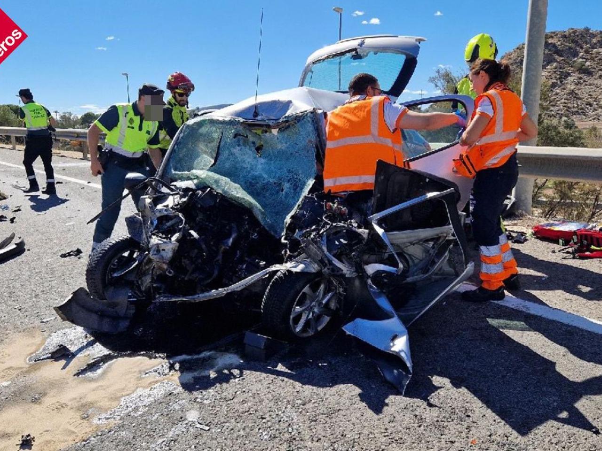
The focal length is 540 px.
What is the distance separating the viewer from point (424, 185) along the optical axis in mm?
3772

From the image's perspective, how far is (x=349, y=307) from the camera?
3596mm

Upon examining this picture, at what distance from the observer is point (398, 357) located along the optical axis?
10.1 ft

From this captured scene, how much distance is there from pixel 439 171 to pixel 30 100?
9.16m

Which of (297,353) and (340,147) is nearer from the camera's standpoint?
(297,353)

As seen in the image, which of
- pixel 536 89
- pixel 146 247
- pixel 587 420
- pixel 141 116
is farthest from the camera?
pixel 536 89

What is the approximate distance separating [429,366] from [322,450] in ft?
3.27

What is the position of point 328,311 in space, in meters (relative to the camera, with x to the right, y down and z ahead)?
(0.18, 0.57, 3.58)

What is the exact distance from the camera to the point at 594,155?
5.60 m

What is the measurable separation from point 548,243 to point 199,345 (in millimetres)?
4000

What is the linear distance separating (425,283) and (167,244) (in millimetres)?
1869

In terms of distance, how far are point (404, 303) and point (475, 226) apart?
36.5 inches

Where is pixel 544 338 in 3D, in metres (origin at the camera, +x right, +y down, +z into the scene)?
(1.55, 0.72, 3.47)

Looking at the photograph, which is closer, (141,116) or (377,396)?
(377,396)

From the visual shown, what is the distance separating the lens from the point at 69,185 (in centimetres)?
1061

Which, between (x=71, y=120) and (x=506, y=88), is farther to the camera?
(x=71, y=120)

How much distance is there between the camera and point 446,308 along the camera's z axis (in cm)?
400

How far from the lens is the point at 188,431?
8.51 ft

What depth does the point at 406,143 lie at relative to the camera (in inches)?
190

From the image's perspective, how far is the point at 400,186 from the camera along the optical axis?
3711 mm

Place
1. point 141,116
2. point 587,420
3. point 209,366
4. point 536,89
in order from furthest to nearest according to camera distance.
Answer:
point 536,89 > point 141,116 > point 209,366 > point 587,420

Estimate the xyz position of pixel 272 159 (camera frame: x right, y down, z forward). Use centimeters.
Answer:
(-23, -53, 435)

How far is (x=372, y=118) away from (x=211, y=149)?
152 cm
